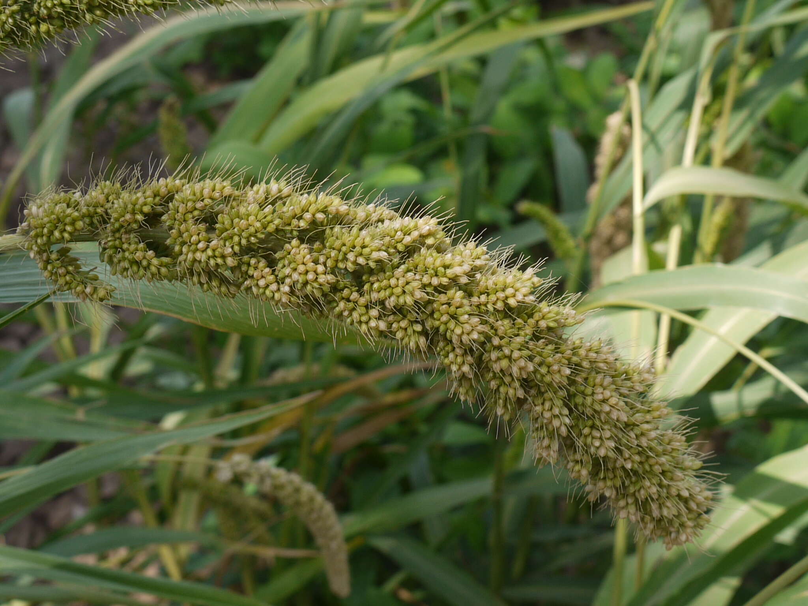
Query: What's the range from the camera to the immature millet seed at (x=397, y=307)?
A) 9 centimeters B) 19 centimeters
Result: B) 19 centimeters
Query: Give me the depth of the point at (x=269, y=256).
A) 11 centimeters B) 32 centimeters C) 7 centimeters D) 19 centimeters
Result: D) 19 centimeters
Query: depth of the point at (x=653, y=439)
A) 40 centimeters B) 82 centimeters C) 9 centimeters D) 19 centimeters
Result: D) 19 centimeters
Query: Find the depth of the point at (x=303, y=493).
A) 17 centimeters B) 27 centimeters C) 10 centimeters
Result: B) 27 centimeters
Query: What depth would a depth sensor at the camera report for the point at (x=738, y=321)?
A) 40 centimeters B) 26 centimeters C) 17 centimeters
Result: B) 26 centimeters
